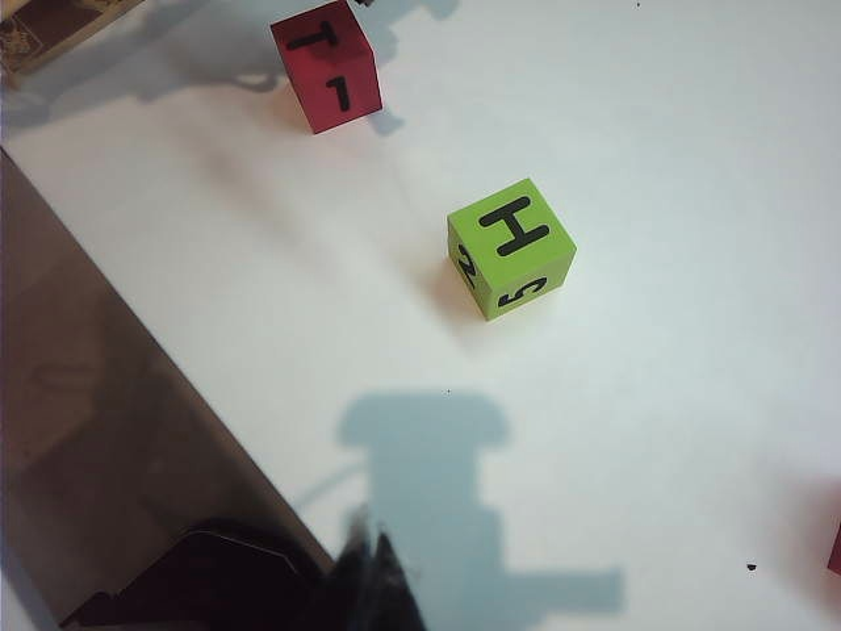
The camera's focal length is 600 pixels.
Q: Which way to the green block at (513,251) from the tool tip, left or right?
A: right
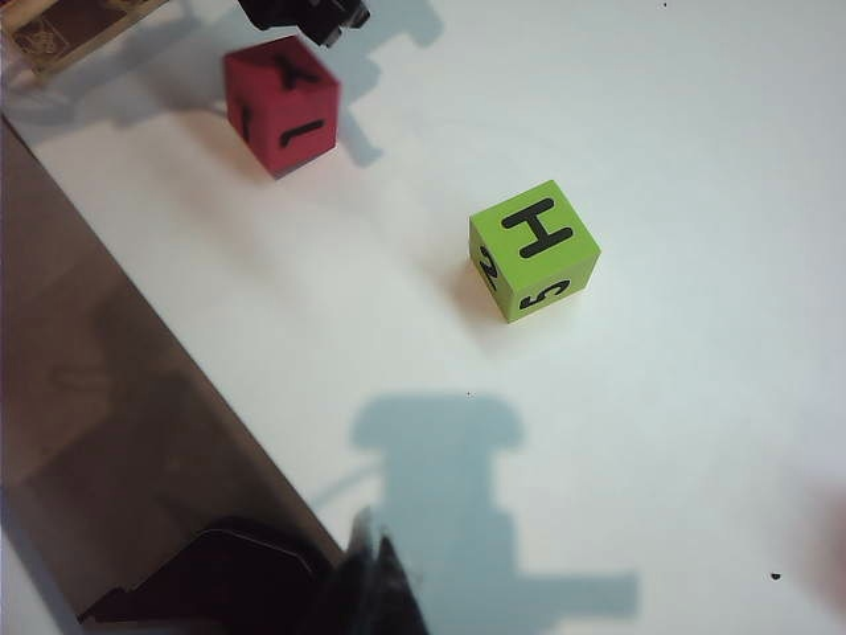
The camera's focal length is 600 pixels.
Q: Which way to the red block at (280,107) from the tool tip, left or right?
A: left
